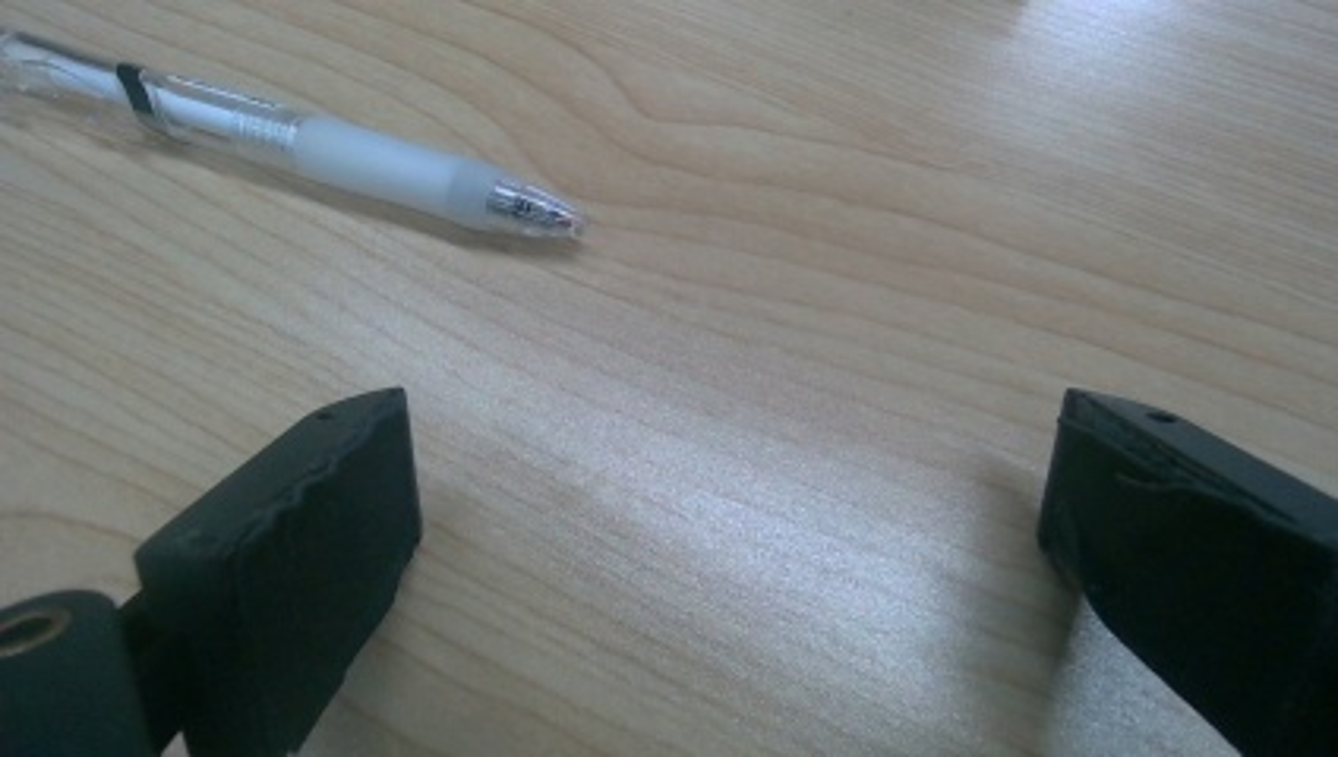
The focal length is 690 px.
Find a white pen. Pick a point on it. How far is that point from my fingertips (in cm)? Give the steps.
Where the fingertips would meet: pixel (722, 417), depth ≈ 11.2 cm
White pen: pixel (323, 149), depth ≈ 12.2 cm
Ahead = object depth - fingertip depth = 12.2 - 11.2 = 1.0 cm
Right of the fingertips ≈ -7.1 cm
Down from the fingertips ≈ -4.7 cm
Distance = sqrt(ahead^2 + right^2 + down^2) = sqrt(1.0^2 + (-7.1)^2 + (-4.7)^2) = 8.6 cm
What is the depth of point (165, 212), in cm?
12.8
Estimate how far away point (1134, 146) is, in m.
0.134
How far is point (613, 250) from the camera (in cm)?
12.3
